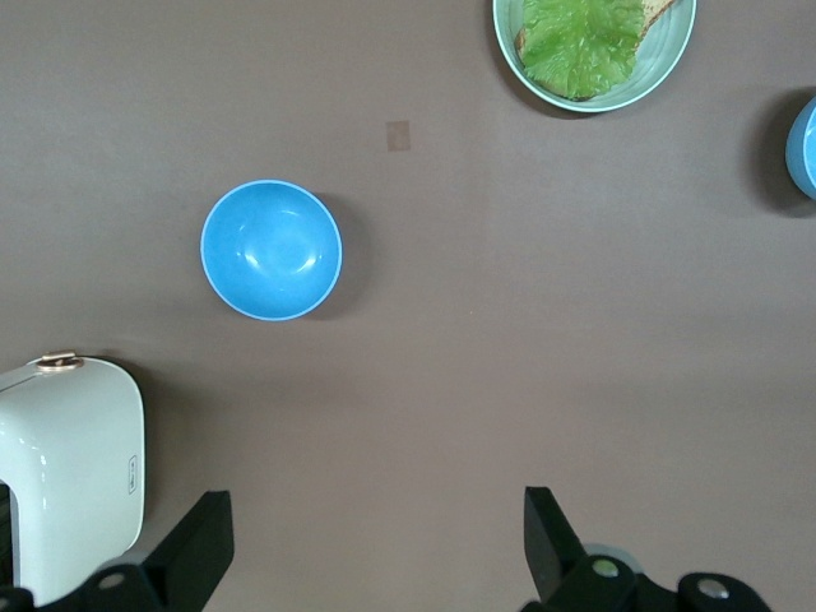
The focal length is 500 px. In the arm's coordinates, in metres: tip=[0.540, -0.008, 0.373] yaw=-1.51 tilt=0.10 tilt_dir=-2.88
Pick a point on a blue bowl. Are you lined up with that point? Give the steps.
Blue bowl: at (270, 236)
Where the gripper would land: (395, 305)
Offset right in the picture ≈ -0.129 m
Offset up in the picture ≈ 0.077 m
Picture right, in the arm's axes = (cos(yaw), sin(yaw)) = (cos(-1.51), sin(-1.51)) = (0.061, -0.998)
Picture up, in the arm's axes = (-sin(yaw), cos(yaw)) = (0.998, 0.061)
Move = offset right × picture right + offset up × picture up = -0.129 × (0.061, -0.998) + 0.077 × (0.998, 0.061) = (0.069, 0.133) m
New position = tip + move = (0.540, -0.008) + (0.069, 0.133) = (0.609, 0.125) m
Distance to move = √(0.069² + 0.133²) = 0.150 m
Lined up (within 0.02 m)? 0.150 ≥ 0.02, so no
